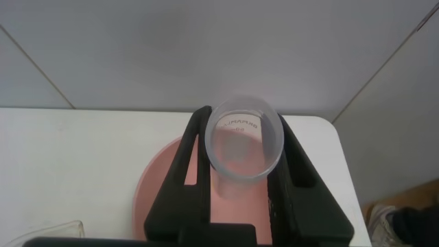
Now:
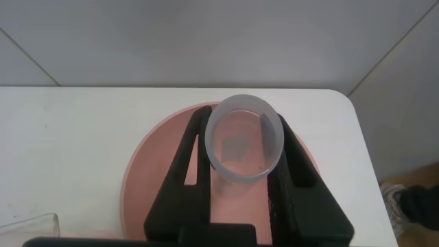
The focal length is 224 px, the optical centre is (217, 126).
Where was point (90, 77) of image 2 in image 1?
[104, 101]
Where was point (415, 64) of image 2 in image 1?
[387, 96]
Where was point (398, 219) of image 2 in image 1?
[392, 241]
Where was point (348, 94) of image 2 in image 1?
[333, 121]
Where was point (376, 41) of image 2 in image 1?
[352, 77]
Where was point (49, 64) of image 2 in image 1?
[69, 90]
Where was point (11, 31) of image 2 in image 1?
[43, 63]
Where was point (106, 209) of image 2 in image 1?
[114, 221]
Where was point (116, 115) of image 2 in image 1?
[125, 136]
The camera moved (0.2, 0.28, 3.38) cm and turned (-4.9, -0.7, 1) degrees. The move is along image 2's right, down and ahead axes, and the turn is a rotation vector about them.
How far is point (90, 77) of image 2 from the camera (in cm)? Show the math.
In image 1: (104, 101)
Lens distortion: small
Corrected for the turn = (104, 101) rotated by (4.9, 0.7, -1) degrees = (105, 84)
Parallax in x = 105 - 90 = 15 px
Pixels from centre = 105 - 217 = -112 px
Depth = (focal length * move right - pixels from centre * move ahead) / parallax = (224 * 0.2 - (-112) * 3.38) / 15 = (44.8 - (-378.56)) / 15 = 423.36 / 15 = 28.2 cm
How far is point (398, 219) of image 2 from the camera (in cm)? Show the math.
In image 1: (392, 241)
Lens distortion: small
Corrected for the turn = (392, 241) rotated by (4.9, 0.7, -1) degrees = (391, 216)
Parallax in x = 391 - 398 = -7 px, too small to triangulate
Estimated depth: about 77.1 cm
